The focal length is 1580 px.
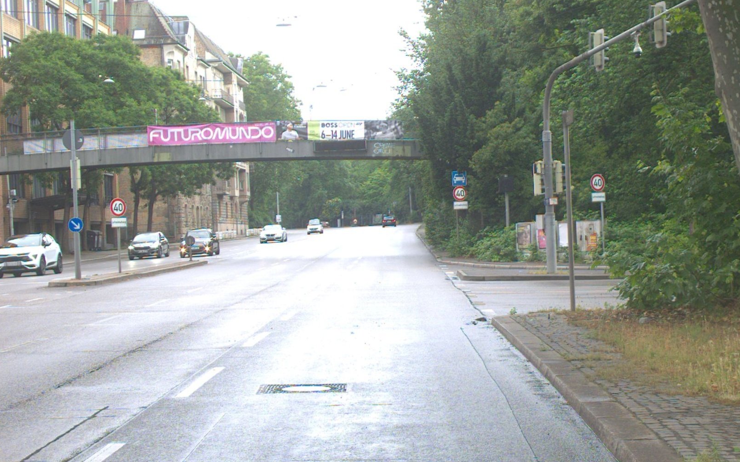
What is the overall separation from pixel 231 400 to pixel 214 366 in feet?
11.1

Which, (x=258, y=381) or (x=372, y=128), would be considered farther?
(x=372, y=128)

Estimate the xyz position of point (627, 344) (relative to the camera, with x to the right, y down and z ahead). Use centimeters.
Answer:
(282, 124, 1727)

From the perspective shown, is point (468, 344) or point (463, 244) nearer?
point (468, 344)

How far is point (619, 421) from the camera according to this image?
1113 cm

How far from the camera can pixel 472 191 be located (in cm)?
6371

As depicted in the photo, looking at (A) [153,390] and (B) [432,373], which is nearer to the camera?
(A) [153,390]

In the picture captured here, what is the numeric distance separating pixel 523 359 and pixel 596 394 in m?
4.59

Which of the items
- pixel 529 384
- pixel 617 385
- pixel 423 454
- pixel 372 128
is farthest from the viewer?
pixel 372 128

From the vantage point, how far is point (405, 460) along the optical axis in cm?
1014

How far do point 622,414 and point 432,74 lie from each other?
6046 cm

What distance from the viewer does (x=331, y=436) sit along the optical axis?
11.4 m

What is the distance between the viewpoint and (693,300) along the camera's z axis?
68.6ft

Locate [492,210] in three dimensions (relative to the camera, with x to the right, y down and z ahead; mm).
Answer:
(4834, -810, 62092)

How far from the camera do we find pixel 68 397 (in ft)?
46.9

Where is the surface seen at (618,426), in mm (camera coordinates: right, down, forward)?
(1697, 1330, 10762)

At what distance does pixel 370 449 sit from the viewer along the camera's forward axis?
10689mm

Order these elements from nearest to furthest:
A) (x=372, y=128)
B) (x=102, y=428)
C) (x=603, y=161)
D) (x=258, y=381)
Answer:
(x=102, y=428)
(x=258, y=381)
(x=603, y=161)
(x=372, y=128)

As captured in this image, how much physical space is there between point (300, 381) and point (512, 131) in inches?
1796

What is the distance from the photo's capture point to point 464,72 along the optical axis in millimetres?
65082

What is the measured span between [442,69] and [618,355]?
55019mm

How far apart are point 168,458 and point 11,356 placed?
9.69 m

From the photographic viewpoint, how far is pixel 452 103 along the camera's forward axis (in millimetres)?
66220
